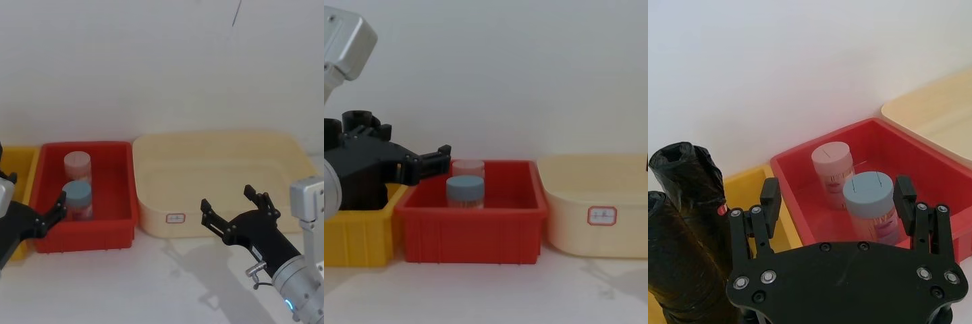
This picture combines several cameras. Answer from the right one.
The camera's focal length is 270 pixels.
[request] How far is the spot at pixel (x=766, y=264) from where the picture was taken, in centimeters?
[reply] 11.3cm
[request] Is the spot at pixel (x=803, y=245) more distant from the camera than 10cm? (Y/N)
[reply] Y
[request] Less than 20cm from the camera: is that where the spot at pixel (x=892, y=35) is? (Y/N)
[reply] N
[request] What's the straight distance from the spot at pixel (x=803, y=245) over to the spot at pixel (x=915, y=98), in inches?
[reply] 13.7in
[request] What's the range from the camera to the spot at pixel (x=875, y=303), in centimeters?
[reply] 9.4cm
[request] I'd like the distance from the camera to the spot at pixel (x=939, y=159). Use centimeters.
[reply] 29.1cm
